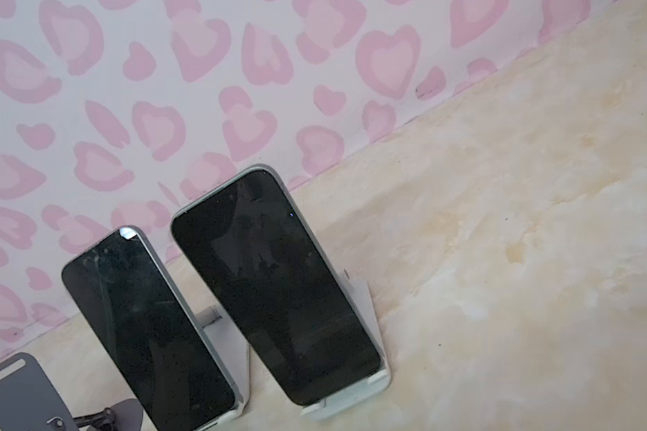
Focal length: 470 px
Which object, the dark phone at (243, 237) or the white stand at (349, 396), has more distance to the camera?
The white stand
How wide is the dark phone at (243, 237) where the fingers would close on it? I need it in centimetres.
6.9 centimetres
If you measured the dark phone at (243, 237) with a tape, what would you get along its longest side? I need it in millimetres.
144 millimetres
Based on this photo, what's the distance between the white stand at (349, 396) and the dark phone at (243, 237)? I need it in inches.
4.8 inches
